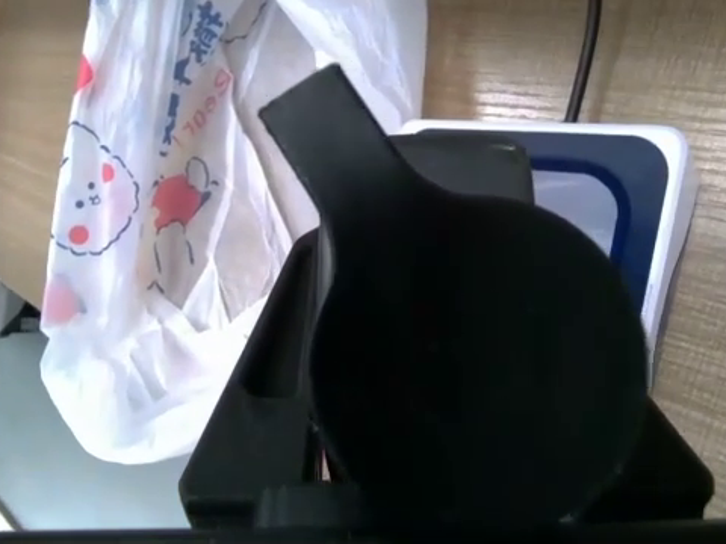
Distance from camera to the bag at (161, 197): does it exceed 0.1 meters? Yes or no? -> yes
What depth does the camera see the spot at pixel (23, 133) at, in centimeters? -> 49.0 centimeters
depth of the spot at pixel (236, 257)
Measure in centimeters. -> 30.4 centimeters
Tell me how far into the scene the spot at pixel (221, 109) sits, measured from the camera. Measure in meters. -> 0.322 meters
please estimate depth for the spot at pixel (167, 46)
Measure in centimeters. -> 29.7 centimeters
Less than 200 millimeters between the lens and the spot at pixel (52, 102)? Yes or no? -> no
